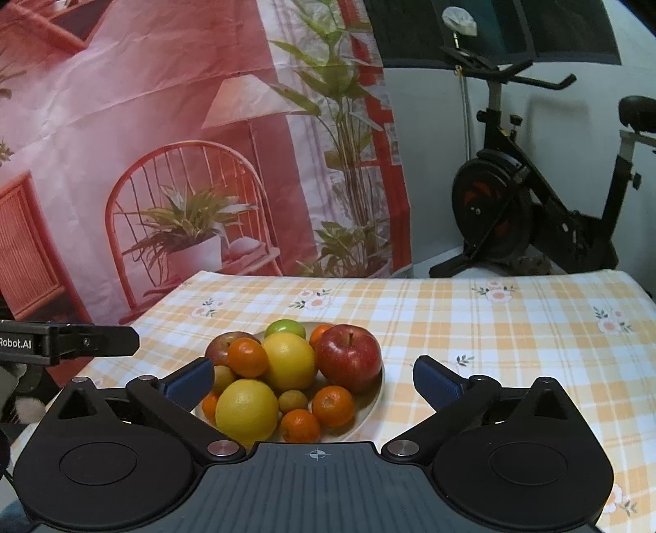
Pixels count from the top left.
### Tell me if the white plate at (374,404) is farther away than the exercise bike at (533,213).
Nope.

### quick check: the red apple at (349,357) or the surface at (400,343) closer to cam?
The red apple at (349,357).

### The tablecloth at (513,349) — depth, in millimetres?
276 millimetres.

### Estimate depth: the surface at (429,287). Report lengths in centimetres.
42.7 centimetres.

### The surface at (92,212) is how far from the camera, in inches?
21.3 inches.

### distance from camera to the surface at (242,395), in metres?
0.243 metres.

